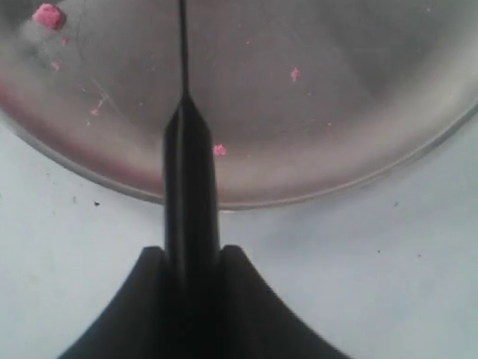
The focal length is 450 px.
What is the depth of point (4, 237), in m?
0.19
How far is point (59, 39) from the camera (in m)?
0.18
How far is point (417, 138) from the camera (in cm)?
18.3
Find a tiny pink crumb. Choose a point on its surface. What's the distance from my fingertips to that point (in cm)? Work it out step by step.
Where the fingertips would meet: pixel (190, 312), depth ~ 12.0 cm
Tiny pink crumb: pixel (48, 15), depth ~ 18.1 cm
Forward = object depth - fingertip depth = 18.1 - 12.0 = 6.1 cm
Right of the fingertips ~ -5.6 cm
Down from the fingertips ~ -10.2 cm
Distance = sqrt(forward**2 + right**2 + down**2) = sqrt(6.1**2 + (-5.6)**2 + (-10.2)**2) = 13.1 cm
